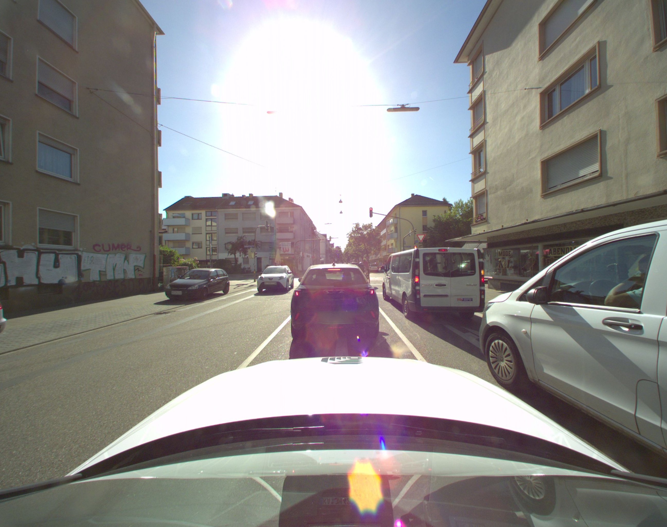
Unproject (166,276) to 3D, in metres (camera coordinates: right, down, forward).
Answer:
(-10.56, 0.87, 15.32)

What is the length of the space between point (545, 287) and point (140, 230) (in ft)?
56.3

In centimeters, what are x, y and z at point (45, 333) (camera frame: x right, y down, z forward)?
(-699, 169, 596)

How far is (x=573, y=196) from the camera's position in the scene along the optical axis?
8.77 m

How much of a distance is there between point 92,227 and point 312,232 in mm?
53226

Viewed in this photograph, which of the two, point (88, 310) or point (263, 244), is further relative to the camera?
point (263, 244)

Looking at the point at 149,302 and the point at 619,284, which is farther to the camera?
the point at 149,302

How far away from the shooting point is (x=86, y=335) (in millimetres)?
5929

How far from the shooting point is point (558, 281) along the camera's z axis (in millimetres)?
2597

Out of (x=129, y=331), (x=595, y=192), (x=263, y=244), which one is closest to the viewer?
(x=129, y=331)

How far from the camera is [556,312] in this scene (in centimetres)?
236

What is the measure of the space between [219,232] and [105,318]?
143 ft

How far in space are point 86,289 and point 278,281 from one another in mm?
8296

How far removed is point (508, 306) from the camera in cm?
307

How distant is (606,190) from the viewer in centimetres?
770

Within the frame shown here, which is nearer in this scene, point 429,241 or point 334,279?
point 334,279

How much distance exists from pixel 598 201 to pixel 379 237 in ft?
164

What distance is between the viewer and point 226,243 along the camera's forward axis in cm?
3948

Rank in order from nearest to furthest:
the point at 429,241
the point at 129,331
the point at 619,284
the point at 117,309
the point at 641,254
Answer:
the point at 641,254 < the point at 619,284 < the point at 129,331 < the point at 117,309 < the point at 429,241

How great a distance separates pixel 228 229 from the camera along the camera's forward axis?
4780 centimetres

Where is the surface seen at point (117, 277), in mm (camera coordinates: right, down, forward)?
(-10762, 729, 12165)

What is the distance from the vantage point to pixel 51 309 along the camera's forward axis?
8.94 m

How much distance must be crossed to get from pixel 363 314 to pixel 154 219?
15213 mm
